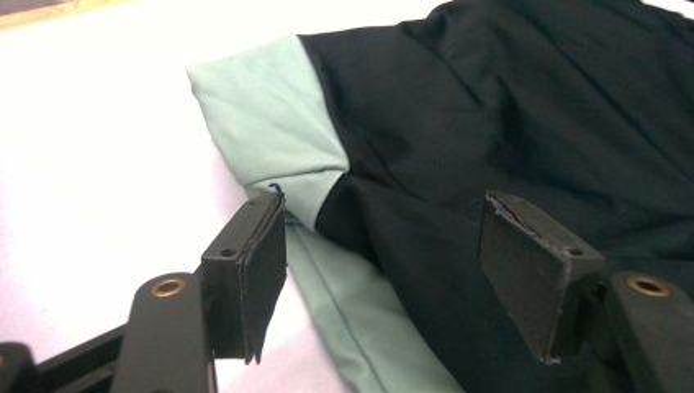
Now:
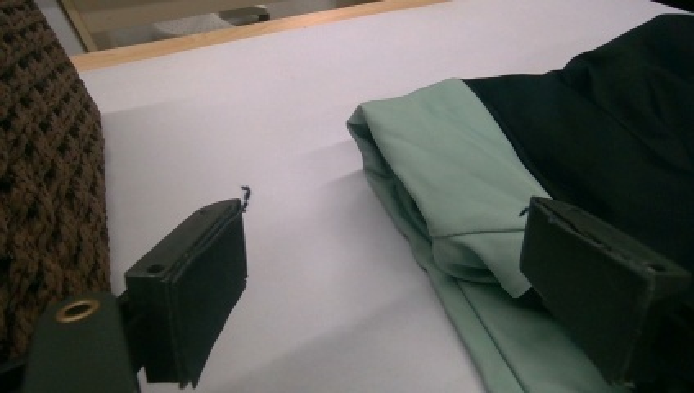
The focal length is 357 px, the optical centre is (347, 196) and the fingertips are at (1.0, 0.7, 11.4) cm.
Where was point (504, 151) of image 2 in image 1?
[308, 101]
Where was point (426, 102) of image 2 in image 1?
[249, 59]
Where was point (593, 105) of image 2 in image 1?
[432, 55]
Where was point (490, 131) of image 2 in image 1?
[304, 84]
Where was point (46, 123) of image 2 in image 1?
out of view
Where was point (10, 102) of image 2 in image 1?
out of view
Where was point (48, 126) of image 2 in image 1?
out of view
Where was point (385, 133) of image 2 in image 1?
[202, 92]
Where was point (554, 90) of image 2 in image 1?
[395, 42]
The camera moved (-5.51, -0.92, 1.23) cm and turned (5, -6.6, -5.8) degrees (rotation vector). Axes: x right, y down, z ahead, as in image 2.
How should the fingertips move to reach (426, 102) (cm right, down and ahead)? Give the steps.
In image 1: (249, 59)
Lens distortion: small
Corrected for the turn = (249, 59) rotated by (-5, 6.6, 5.8) degrees = (306, 90)
Parallax in x = 306 - 426 = -120 px
Pixels from centre = 306 - 347 = -41 px
Depth = (focal length * move right - pixels from centre * move ahead) / parallax = (357 * (-5.51) - (-41) * 1.23) / (-120) = (-1967.07 - (-50.43)) / (-120) = -1916.64 / (-120) = 16.0 cm
Right of the camera = (x - centre x) * depth / focal length = (426 - 347) * 16.0 / 357 = 3.5 cm
Down from the camera = (y - centre y) * depth / focal length = (102 - 196) * 16.0 / 357 = -4.2 cm
Offset = (right, down, depth) - fingertips = (3.5, -4.2, 16.0) - (1.0, 0.7, 11.4) = (2.5, -4.9, 4.6) cm
Would closing now pinch that exact spot? no
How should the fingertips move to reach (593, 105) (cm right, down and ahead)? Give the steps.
In image 1: (432, 55)
Lens distortion: small
Corrected for the turn = (432, 55) rotated by (-5, 6.6, 5.8) degrees = (486, 97)
Parallax in x = 486 - 593 = -107 px
Pixels from centre = 486 - 347 = 139 px
Depth = (focal length * move right - pixels from centre * move ahead) / parallax = (357 * (-5.51) - 139 * 1.23) / (-107) = (-1967.07 - 170.97) / (-107) = -2138.04 / (-107) = 20.0 cm
Right of the camera ≈ 13.9 cm
Down from the camera ≈ -5.2 cm
Offset = (right, down, depth) - fingertips = (13.9, -5.2, 20.0) - (1.0, 0.7, 11.4) = (12.9, -5.9, 8.6) cm
Would closing now pinch that exact spot? no
